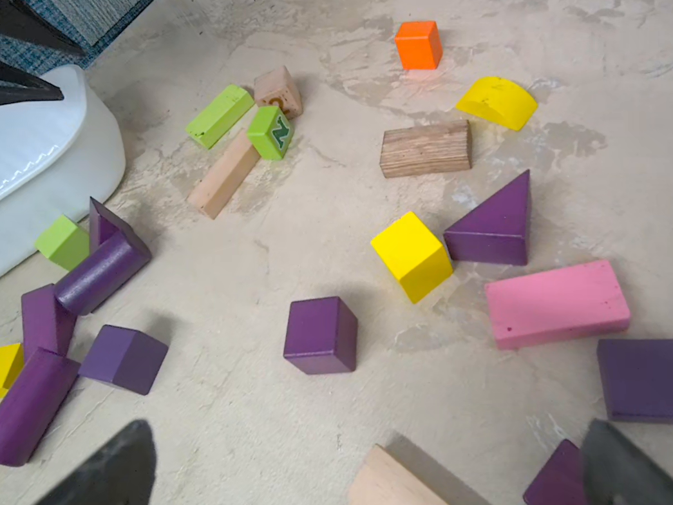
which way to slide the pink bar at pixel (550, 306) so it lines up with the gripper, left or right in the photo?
left
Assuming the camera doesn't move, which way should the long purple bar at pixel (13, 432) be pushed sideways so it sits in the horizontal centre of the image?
right
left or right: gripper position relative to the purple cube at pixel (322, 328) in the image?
right
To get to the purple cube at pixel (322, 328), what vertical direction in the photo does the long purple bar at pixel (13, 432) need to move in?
up
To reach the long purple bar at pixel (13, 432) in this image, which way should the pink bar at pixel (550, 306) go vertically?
down
